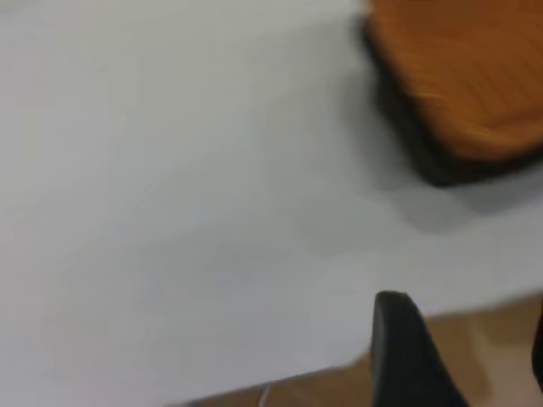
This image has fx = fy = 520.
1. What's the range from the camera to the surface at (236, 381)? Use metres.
0.442 m
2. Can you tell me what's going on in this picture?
It is a blurry close view of a pale tabletop with an orange-brown, dark-sided object at the upper right, a brown surface below the table's edge, and black gripper parts at the lower right.
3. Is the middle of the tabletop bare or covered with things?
Bare
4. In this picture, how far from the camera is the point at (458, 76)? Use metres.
0.518 m
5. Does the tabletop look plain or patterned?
Plain
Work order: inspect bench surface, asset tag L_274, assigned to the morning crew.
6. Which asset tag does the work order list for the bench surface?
L_274
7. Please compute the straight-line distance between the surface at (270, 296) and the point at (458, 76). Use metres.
0.284 m
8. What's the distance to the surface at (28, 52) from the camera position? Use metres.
0.596 m
